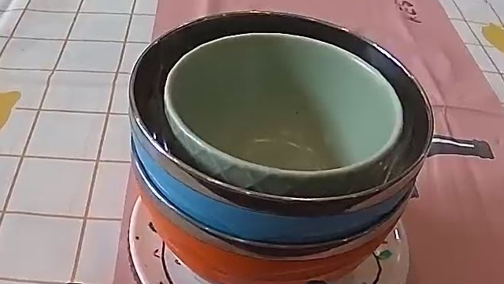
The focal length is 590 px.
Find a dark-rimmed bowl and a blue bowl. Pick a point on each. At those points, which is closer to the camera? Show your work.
Dark-rimmed bowl: at (149, 77), depth: about 23.6 cm
Blue bowl: at (192, 184), depth: about 20.3 cm
Depths: 20.3 < 23.6
Answer: blue bowl
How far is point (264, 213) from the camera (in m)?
0.199
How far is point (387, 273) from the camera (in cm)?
28.2
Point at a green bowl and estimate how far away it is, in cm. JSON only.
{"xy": [283, 109], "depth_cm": 26.9}
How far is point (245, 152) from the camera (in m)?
0.260
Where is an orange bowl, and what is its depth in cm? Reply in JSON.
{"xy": [255, 263], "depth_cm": 21.5}
